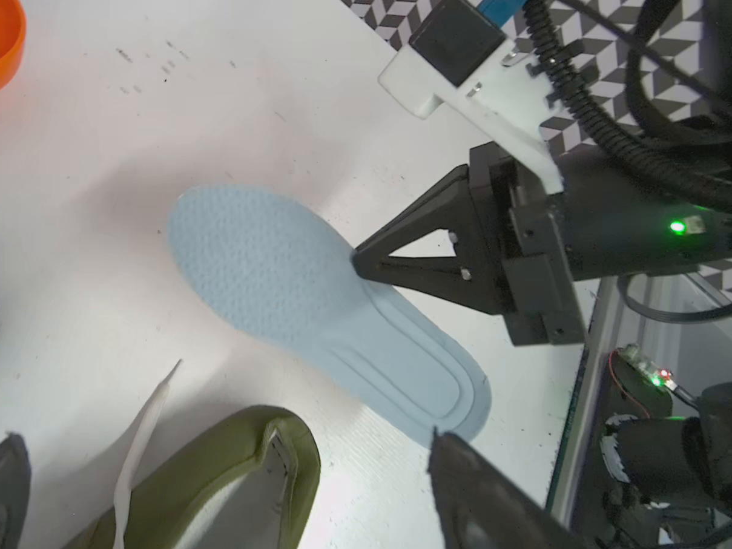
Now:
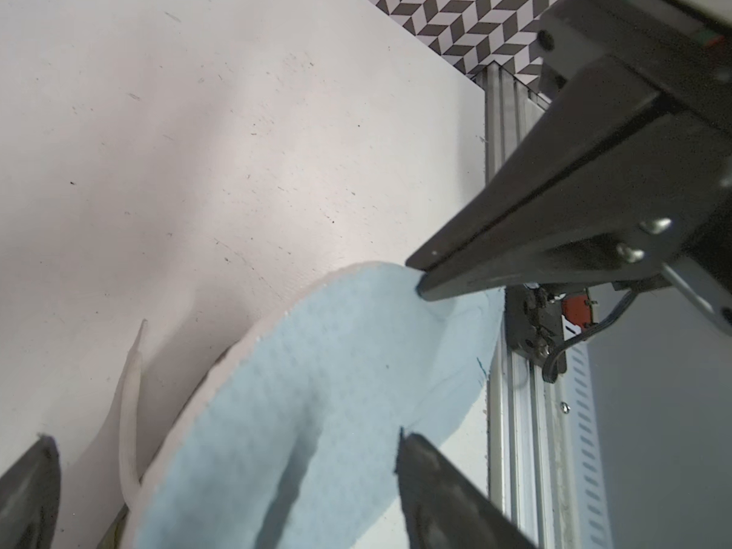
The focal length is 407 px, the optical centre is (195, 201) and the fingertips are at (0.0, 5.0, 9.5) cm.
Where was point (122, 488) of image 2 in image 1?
[116, 493]
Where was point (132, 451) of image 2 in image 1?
[134, 465]
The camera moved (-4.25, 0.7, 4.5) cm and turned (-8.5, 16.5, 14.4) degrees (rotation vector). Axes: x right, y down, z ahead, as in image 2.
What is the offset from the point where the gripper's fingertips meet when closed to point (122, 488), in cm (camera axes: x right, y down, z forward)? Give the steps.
Same point in image 1: (116, 493)
Lens distortion: small, but non-square pixels can throw off triangulation
Estimated depth ≈ 21.9 cm
Right of the camera ≈ -4.0 cm
Down from the camera ≈ 14.4 cm
Offset = (right, down, depth) - fingertips = (-4.0, 14.4, 21.9) - (0.0, 5.0, 9.5) = (-4.0, 9.4, 12.4) cm
Between the fingers? no
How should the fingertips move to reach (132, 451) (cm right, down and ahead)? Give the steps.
Same point in image 1: (134, 465)
Lens distortion: small, but non-square pixels can throw off triangulation
Estimated depth ≈ 22.5 cm
Right of the camera ≈ -3.5 cm
Down from the camera ≈ 12.9 cm
Offset = (right, down, depth) - fingertips = (-3.5, 12.9, 22.5) - (0.0, 5.0, 9.5) = (-3.5, 7.9, 13.0) cm
Between the fingers? no
